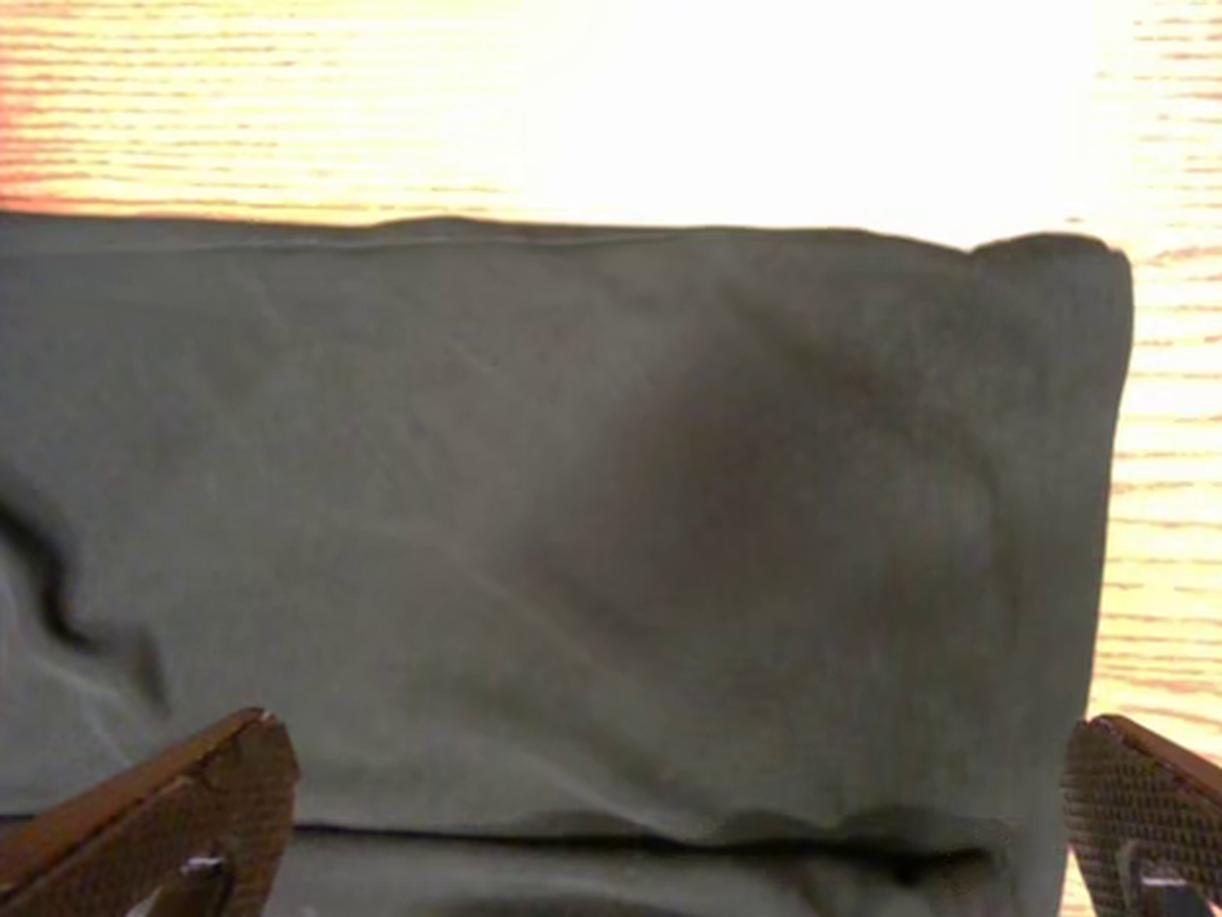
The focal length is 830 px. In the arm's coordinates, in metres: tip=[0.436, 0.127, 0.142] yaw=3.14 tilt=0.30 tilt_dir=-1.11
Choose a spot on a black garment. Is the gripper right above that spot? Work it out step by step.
Black garment: pixel (596, 508)
Spot straight below the gripper: (750, 494)
Offset right in the picture: about -0.046 m
Offset up in the picture: about -0.006 m
Picture right, in the arm's axes = (cos(yaw), sin(yaw)) = (cos(3.14), sin(3.14)) = (-1.000, 0.002)
Picture up, in the arm's axes = (-sin(yaw), cos(yaw)) = (-0.002, -1.000)
Move = offset right * picture right + offset up * picture up = -0.046 * (-1.000, 0.002) + (-0.006) * (-0.002, -1.000) = (0.046, 0.006) m
New position = tip + move = (0.436, 0.127) + (0.046, 0.006) = (0.482, 0.133) m
Distance to move = sqrt(0.046^2 + 0.006^2) = 0.046 m
Lined up (within 0.02 m)? 0.046 >= 0.02, so no
